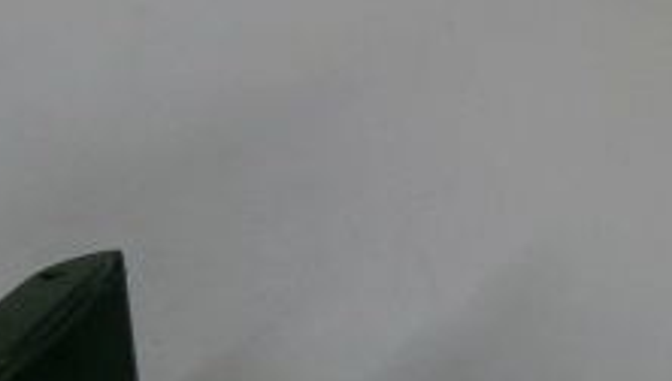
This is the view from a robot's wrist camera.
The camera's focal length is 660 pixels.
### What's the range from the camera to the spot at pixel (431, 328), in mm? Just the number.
132

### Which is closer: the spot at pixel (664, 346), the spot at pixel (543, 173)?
spot at pixel (664, 346)

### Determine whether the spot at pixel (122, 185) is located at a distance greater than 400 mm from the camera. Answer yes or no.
No

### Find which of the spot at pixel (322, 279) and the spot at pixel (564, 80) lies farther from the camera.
spot at pixel (564, 80)

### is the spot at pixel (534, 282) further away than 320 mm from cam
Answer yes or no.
No

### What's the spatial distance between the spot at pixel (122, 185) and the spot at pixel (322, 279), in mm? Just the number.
50

